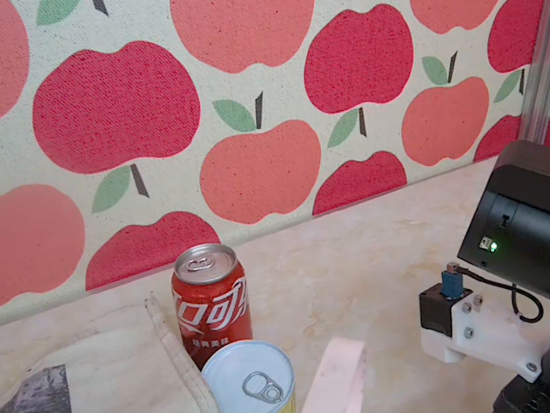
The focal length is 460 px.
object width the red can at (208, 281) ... 60 millimetres.
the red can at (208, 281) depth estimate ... 374 millimetres.
